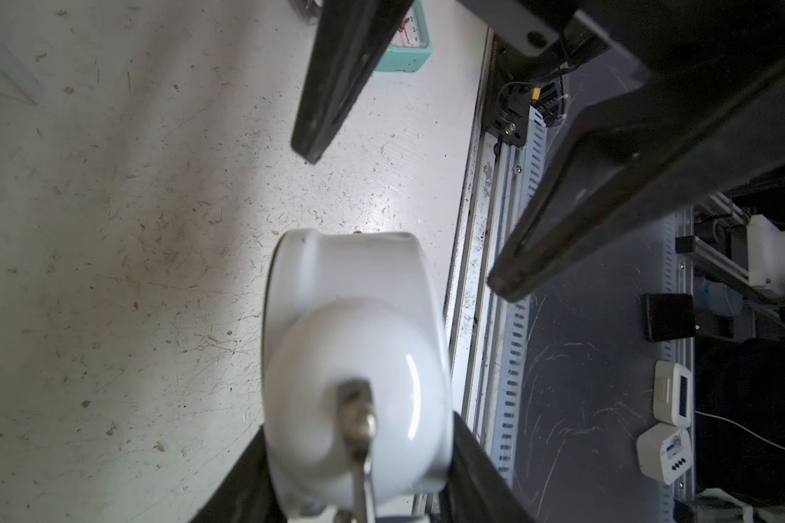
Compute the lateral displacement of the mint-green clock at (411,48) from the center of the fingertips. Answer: 47 mm to the right
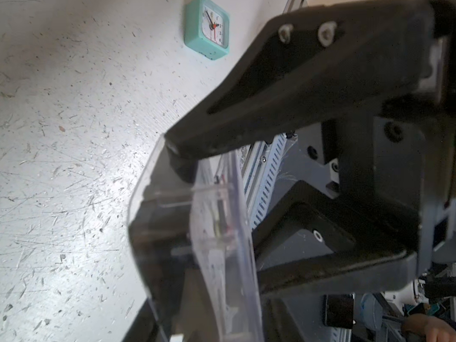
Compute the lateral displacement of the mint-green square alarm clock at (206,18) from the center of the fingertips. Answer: 11 mm to the left
